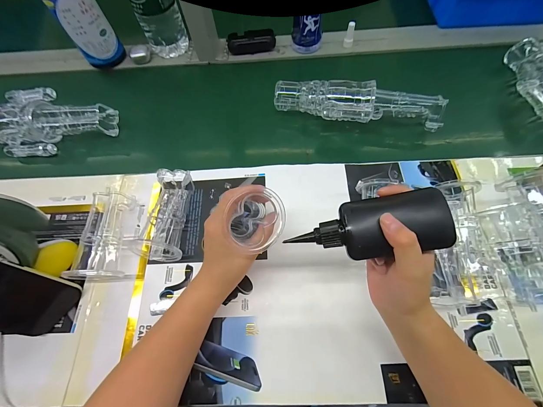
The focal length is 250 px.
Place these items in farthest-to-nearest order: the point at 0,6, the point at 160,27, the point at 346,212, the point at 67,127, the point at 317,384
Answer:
the point at 0,6 → the point at 160,27 → the point at 67,127 → the point at 317,384 → the point at 346,212

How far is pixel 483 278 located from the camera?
0.344 meters

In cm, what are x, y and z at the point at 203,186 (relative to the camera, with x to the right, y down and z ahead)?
(-11.5, -2.8, 42.1)

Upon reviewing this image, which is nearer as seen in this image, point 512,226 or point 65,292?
point 512,226

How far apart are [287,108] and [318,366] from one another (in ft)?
1.393

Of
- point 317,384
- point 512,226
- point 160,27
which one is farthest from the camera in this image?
point 160,27

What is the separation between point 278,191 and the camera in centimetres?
43.9

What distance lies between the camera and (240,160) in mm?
969

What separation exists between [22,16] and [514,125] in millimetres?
1589

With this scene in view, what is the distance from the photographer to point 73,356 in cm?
33.0

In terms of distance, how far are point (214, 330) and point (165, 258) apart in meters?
0.128

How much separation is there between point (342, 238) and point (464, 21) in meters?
0.683

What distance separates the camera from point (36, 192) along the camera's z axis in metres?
0.507

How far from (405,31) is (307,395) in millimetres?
765

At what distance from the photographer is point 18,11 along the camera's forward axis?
91.9 centimetres

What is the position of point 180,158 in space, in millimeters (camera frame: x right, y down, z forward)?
(-327, -161, 888)

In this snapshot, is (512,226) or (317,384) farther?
(512,226)

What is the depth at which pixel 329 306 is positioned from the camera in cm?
32.9

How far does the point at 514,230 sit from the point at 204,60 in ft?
2.107

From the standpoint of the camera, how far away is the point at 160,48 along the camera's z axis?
0.598 m

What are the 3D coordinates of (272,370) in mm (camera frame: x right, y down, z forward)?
(1, 211, 312)

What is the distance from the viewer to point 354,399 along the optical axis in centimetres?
29.2
